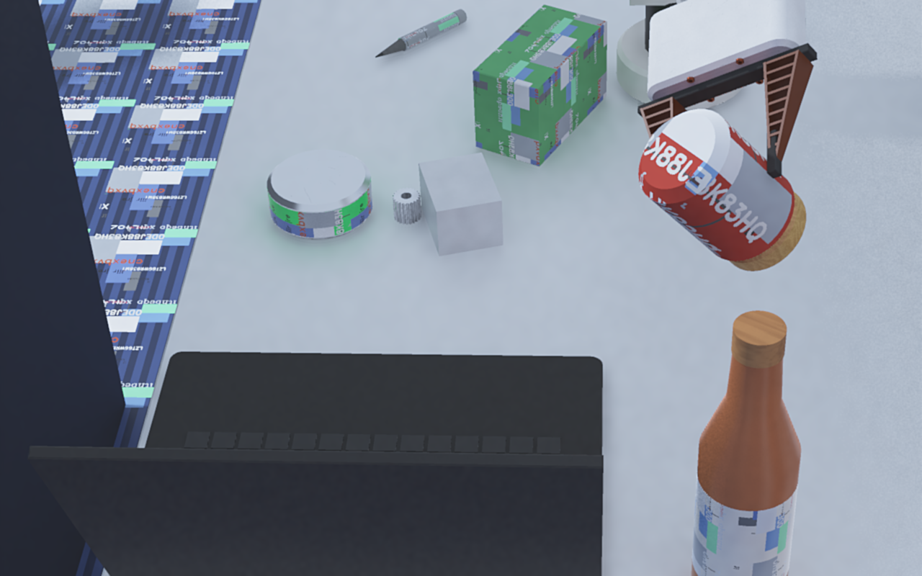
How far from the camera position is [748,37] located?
107.0cm

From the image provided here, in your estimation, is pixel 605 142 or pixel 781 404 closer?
pixel 781 404

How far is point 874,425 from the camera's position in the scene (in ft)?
4.194

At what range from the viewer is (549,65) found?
1.515 metres

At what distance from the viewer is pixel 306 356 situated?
4.403 ft

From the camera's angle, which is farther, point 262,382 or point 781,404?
point 262,382

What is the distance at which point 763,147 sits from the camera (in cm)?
154.4

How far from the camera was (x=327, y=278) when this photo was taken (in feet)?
4.697

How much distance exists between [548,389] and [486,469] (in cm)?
30.9

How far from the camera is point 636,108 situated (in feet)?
5.245

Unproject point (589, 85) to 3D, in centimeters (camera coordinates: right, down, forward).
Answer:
(11.1, -17.6, 157.5)

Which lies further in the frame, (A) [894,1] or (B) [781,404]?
(A) [894,1]

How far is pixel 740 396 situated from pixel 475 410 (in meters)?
0.300

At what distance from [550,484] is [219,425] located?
352 mm

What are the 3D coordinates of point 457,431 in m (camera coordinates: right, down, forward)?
(-0.002, 0.101, 1.274)

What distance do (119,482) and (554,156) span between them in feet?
2.029

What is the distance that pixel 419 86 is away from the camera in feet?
5.383

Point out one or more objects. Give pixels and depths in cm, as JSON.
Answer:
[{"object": "laptop", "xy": [349, 489], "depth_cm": 103.5}, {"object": "box", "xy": [540, 84], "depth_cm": 149.2}]
